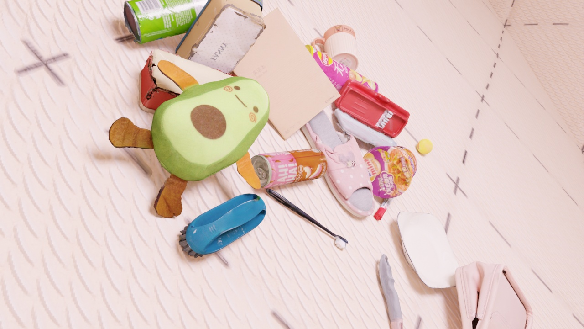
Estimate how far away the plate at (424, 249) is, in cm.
86.7
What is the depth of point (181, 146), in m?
0.553
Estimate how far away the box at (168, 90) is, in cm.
68.0
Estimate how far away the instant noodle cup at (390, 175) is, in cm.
89.4
